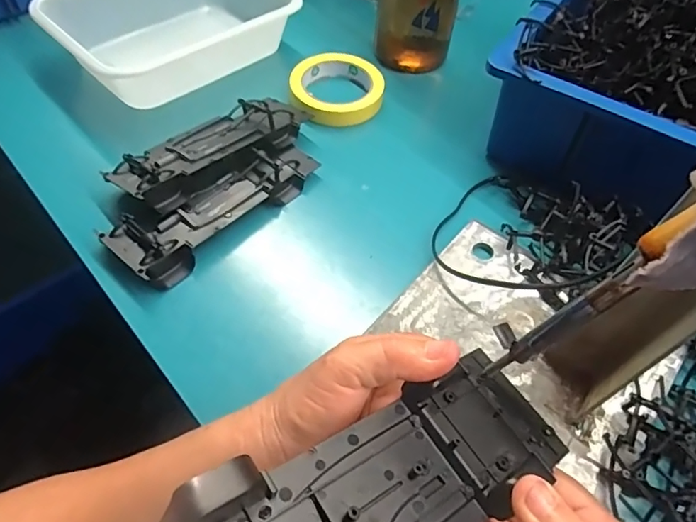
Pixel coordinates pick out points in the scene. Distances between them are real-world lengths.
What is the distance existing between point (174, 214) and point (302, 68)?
0.239 metres

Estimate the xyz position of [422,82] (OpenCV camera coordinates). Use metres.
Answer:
(0.089, -0.214, 0.603)

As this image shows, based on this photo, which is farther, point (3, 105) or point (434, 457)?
point (3, 105)

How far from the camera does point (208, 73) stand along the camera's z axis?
0.539 meters

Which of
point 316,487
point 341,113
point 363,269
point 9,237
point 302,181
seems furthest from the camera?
point 9,237

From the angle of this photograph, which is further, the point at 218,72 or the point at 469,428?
the point at 218,72

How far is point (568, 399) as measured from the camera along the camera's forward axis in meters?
0.360

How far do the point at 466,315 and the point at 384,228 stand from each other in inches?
4.32

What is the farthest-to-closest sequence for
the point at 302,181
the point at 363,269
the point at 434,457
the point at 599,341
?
the point at 302,181
the point at 363,269
the point at 599,341
the point at 434,457

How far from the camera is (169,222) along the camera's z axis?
16.23 inches

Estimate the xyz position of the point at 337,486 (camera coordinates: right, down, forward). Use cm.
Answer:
(-0.5, 9.9, 22.1)

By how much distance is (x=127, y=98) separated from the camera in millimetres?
495

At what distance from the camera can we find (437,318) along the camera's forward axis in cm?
39.4

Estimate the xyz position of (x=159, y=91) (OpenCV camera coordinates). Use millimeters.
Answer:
(-192, -173, 511)

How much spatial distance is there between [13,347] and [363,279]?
768 millimetres

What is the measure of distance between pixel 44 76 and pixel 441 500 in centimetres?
57.9

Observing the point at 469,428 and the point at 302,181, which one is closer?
the point at 469,428

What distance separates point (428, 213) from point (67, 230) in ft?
1.022

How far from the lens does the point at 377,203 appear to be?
1.553 ft

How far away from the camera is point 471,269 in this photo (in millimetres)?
425

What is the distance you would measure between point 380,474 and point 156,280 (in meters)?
0.250

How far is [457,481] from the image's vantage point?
0.240m

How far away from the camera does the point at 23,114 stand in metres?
0.499
